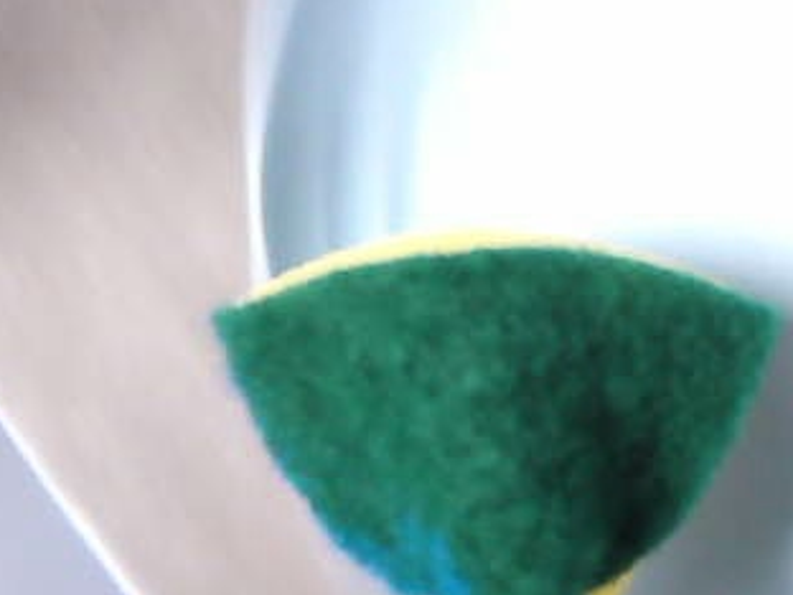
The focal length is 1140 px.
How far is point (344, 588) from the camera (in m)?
0.256
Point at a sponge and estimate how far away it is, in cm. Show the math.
Location: (501, 415)
Edge pixels: (300, 275), (686, 512)
Apparent size = √((686 − 300)² + (512 − 275)²) = 453 px
Physical size ≈ 5.5 cm
Distance from the camera = focal length × physical size ÷ apparent size = 1140 × 5.5 ÷ 453 = 13.8 cm
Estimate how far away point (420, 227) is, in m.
0.262
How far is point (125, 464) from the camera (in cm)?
27.8
